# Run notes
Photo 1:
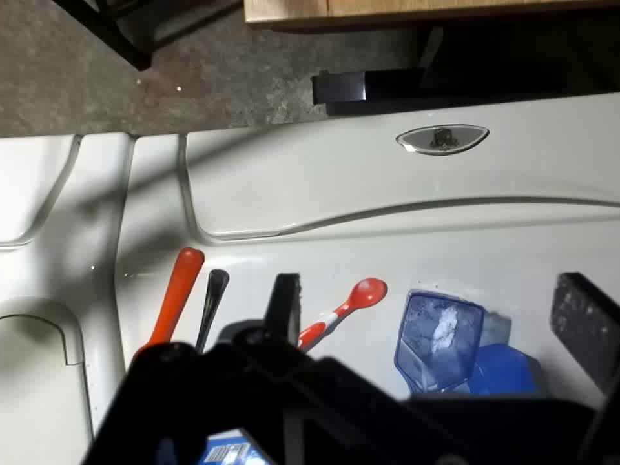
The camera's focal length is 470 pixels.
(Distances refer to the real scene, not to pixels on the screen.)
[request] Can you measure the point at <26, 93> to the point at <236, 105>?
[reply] 60.7 cm
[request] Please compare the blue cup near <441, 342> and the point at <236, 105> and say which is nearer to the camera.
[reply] the blue cup near <441, 342>
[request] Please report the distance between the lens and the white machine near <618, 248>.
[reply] 42.6 cm
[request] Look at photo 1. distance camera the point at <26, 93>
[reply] 139.8 cm
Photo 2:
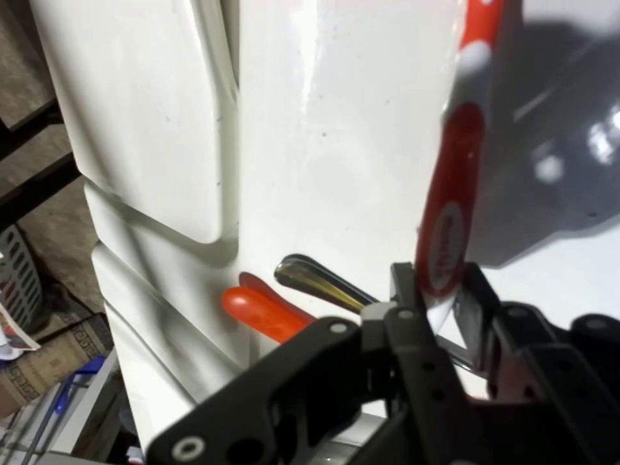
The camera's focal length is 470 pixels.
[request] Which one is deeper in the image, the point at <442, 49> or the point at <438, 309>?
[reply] the point at <438, 309>
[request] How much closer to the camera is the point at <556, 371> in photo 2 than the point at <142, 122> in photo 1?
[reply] 126.5 cm
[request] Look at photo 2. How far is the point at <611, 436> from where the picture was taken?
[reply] 7.2 cm
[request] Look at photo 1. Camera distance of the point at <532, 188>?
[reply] 44.4 cm
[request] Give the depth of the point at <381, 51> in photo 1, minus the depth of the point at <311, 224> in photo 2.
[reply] 106.8 cm
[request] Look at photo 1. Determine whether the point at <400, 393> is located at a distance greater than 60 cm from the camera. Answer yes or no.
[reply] no
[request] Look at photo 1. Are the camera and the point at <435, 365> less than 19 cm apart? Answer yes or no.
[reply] no
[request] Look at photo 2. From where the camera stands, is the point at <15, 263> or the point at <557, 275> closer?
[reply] the point at <557, 275>
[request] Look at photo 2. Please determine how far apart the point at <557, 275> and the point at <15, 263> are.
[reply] 177.2 cm
